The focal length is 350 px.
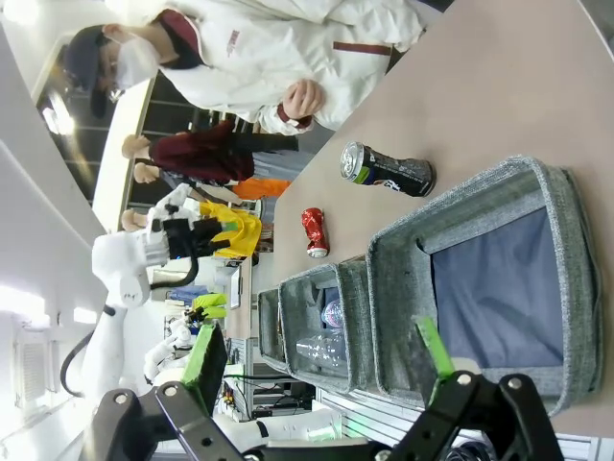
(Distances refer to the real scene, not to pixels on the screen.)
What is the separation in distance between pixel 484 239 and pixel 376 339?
19.0 centimetres

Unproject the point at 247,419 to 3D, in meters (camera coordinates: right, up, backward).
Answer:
(-0.409, -1.228, -2.147)

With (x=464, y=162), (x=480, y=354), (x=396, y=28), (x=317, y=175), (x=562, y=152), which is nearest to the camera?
(x=562, y=152)

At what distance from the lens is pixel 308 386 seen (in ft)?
7.961

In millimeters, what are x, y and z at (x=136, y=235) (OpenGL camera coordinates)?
(-375, 6, -705)

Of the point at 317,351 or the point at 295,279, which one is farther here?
the point at 295,279

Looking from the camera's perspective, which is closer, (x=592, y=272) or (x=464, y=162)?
(x=592, y=272)

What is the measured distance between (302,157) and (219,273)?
384.2 centimetres

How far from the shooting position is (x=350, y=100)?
2.595 ft

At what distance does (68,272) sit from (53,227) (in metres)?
0.657

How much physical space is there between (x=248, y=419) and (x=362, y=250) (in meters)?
1.967

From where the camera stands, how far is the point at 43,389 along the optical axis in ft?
7.404

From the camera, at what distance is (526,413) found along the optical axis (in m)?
0.074

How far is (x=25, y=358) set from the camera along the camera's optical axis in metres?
2.034

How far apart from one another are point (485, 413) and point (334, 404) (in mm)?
1036

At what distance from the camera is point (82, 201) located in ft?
11.821

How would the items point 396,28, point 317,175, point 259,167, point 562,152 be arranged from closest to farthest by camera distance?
point 562,152
point 396,28
point 317,175
point 259,167

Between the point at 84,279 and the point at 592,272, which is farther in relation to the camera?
the point at 84,279

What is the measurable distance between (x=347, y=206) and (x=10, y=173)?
260.7 centimetres

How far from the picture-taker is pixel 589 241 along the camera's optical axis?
238 mm

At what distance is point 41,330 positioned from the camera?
2417mm

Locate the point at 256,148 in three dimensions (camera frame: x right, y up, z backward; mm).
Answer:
(-337, 591, -2229)

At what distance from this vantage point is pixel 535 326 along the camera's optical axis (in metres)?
0.296
